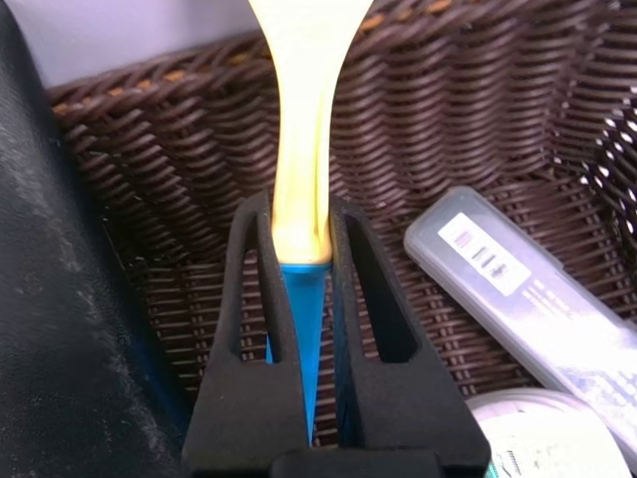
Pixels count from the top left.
Along the camera's viewing axis, the surface at (622,267) is 8.2 inches out.
Between the yellow blade @ (307,68) and the surface at (572,390), the one that lies farther from the camera is the surface at (572,390).
Going straight from the surface at (235,176) to the yellow blade @ (307,68) covers 3.4 inches.
The z-distance from the camera to the surface at (130,398) is 5.2 inches.
The white round roll @ (545,447) lies at roughly 6.1 inches from the camera.
Relative to the camera, the surface at (526,383) sits at a depth of 7.7 inches.
The direct distance between the surface at (130,398) and the white round roll @ (545,447) works out to 4.8 inches.
